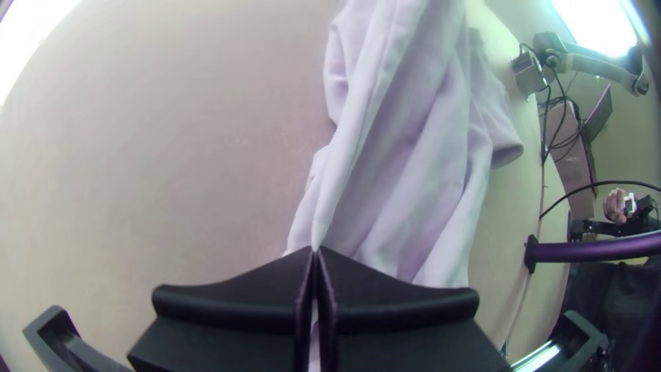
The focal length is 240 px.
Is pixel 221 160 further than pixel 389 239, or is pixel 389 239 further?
pixel 221 160

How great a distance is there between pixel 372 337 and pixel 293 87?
0.163 metres

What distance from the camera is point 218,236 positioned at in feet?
0.438

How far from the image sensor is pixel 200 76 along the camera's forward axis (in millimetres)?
144

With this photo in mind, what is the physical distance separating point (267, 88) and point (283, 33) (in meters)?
0.061

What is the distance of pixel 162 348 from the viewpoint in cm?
3.1

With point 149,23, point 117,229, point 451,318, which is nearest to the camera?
point 451,318

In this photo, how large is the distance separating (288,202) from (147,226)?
93 millimetres

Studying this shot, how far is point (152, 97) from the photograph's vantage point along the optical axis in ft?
0.434

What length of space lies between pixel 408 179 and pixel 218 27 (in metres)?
0.189

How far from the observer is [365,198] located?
0.120 meters

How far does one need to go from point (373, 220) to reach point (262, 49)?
0.151m

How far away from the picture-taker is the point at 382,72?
104mm

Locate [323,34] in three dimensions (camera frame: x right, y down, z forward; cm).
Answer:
(0.8, -13.9, 17.8)

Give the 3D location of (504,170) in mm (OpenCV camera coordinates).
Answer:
(236, -25, 224)

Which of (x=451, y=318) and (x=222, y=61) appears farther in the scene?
(x=222, y=61)

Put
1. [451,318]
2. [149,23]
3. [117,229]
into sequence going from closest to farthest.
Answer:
1. [451,318]
2. [117,229]
3. [149,23]

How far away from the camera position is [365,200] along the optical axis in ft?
0.395

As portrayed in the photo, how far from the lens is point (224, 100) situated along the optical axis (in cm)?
14.7

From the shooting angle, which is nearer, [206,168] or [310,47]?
[206,168]

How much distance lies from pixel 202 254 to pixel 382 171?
0.115 meters

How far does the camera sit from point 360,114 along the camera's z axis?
0.338ft

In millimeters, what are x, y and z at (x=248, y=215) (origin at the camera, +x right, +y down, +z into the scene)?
(-40, 15, 141)
